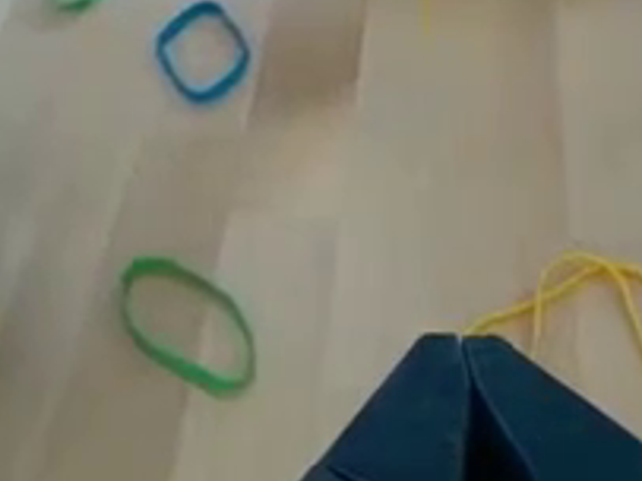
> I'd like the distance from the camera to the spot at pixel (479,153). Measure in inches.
17 inches
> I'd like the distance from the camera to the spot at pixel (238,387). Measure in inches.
15 inches
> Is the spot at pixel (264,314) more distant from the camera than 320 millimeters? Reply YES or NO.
YES
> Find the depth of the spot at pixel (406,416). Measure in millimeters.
85 millimeters
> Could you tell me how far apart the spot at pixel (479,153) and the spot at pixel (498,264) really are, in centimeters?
6 centimeters
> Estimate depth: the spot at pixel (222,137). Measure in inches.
18 inches
